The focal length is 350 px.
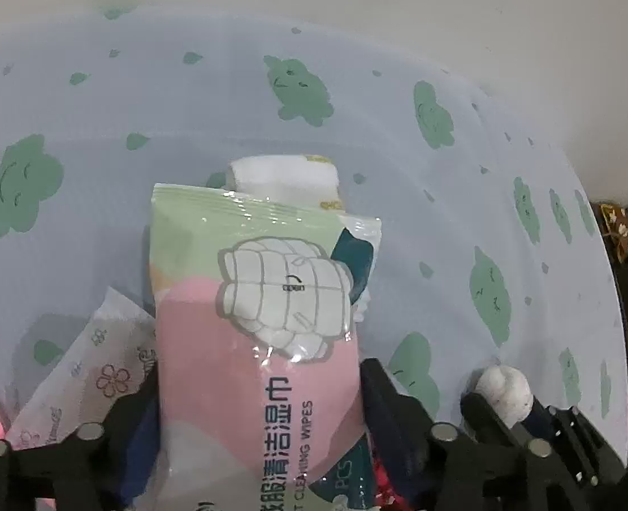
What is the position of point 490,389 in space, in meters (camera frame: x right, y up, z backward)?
(0.110, -0.079, -0.182)

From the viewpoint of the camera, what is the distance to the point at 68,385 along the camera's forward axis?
11.4 centimetres

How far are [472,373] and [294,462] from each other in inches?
5.89

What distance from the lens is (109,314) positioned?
13.2 cm

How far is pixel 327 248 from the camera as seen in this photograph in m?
0.124

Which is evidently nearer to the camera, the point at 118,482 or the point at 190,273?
the point at 118,482

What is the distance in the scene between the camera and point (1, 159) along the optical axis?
0.420 ft

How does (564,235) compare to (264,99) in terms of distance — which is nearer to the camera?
(264,99)

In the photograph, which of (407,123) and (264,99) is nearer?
(264,99)

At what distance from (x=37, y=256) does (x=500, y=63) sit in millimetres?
423

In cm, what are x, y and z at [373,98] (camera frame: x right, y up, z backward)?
(4.8, 11.8, -24.4)

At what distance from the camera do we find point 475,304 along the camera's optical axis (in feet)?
0.712

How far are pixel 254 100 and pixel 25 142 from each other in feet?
0.464

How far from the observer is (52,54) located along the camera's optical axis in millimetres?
157

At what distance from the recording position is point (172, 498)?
0.078m

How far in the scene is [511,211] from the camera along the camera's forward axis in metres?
0.274

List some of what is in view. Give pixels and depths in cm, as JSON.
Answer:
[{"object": "flat floral packet", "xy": [92, 377], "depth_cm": 12.0}, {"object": "white folded cloth", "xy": [285, 176], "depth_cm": 15.2}, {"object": "wipes pack", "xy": [262, 360], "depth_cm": 9.7}]

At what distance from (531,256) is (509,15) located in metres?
0.225
